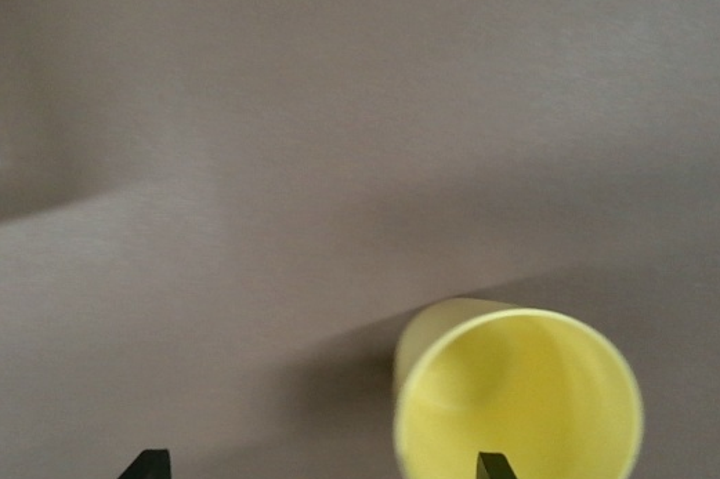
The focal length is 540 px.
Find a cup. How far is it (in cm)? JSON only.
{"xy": [525, 384], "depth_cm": 22.4}
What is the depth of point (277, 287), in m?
0.24
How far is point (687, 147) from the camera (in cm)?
23.5
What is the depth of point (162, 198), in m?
0.23
